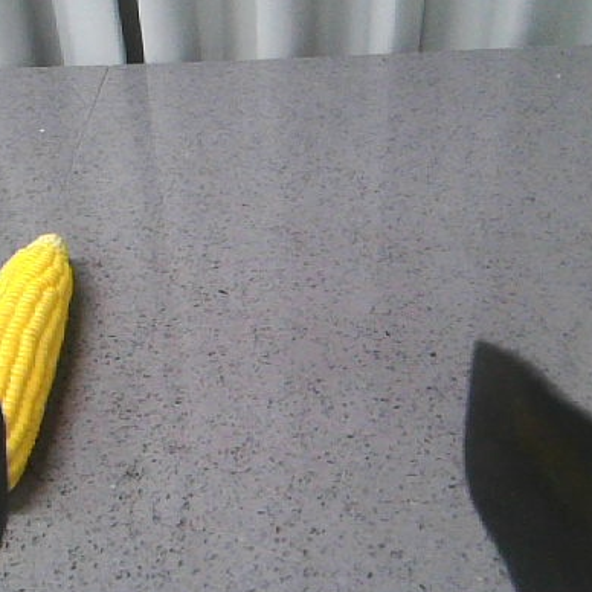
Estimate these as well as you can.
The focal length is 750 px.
How far should I advance the hand so its fingertips are level with the corn located at (8,348) (cm)?
21.3 centimeters
Sideways adjustment for the corn located at (8,348) (cm)?
Left: 10.7 centimeters
